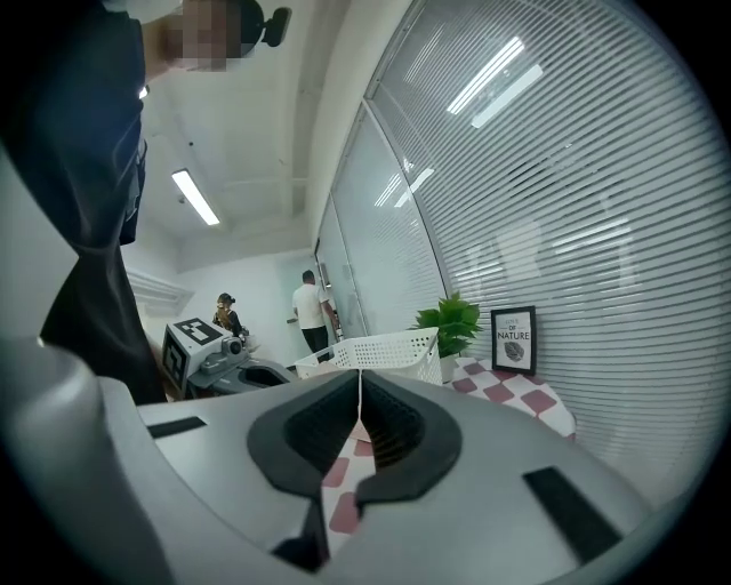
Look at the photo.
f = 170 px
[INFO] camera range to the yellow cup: Not in this picture.
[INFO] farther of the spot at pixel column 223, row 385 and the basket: The basket.
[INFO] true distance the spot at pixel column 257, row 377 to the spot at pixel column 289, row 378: 1.9 inches.
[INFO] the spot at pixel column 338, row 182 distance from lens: 64.9 inches.
